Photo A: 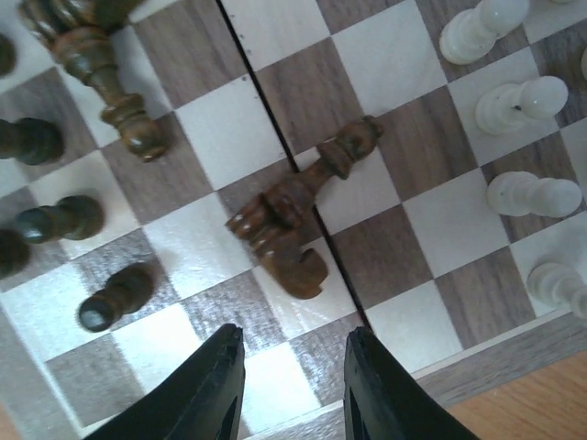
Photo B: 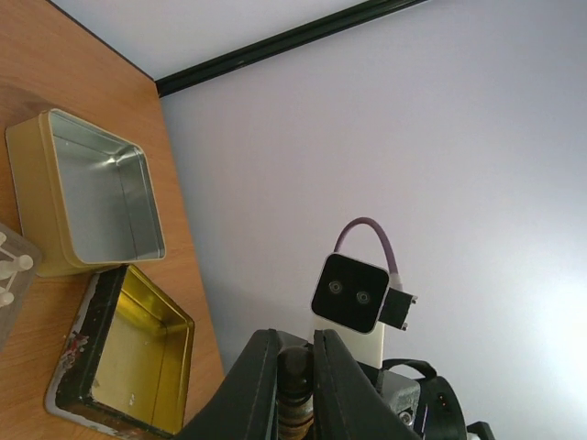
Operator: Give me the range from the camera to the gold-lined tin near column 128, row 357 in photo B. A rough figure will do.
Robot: approx. 48 cm
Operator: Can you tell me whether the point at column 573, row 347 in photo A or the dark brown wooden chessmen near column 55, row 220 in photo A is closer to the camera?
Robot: the dark brown wooden chessmen near column 55, row 220 in photo A
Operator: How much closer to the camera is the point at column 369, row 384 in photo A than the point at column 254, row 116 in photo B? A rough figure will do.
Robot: 76 cm
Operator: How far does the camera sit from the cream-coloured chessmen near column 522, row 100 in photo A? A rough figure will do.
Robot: approx. 10 cm
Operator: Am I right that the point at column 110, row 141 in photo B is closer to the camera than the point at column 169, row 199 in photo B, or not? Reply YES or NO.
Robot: YES
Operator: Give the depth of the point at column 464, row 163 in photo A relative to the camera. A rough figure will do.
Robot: approx. 12 cm
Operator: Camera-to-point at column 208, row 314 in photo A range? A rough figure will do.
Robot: approx. 13 cm
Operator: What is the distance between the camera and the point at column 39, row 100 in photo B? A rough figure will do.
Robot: approx. 45 cm
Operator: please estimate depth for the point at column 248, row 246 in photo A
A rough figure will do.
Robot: approx. 13 cm
